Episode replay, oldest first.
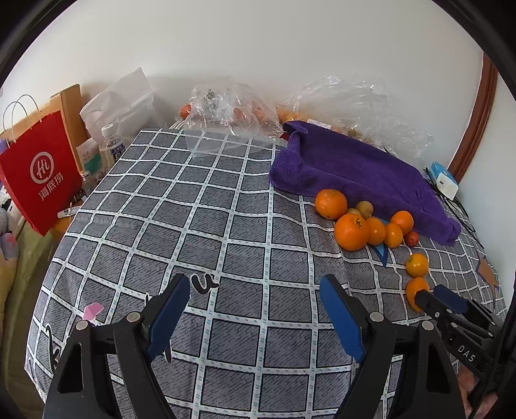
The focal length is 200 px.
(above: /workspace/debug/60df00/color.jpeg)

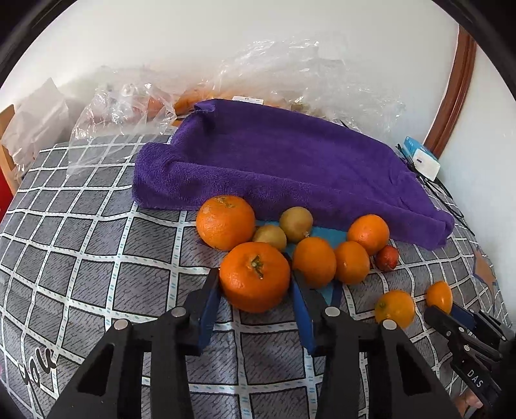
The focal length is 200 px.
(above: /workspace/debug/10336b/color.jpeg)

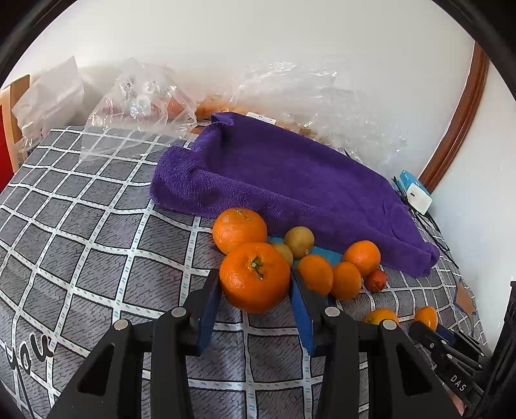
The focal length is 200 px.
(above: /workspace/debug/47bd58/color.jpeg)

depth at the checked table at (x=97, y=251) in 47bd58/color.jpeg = 11 cm
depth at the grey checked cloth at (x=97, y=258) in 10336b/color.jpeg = 11 cm
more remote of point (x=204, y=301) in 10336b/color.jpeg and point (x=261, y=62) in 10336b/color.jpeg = Point (x=261, y=62) in 10336b/color.jpeg
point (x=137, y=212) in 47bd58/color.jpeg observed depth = 14 cm
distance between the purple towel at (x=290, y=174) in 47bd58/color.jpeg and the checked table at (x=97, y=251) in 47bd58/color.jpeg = 24 cm
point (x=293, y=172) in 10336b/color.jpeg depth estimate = 21 cm
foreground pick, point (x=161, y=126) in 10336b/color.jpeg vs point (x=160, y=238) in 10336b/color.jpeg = Point (x=160, y=238) in 10336b/color.jpeg
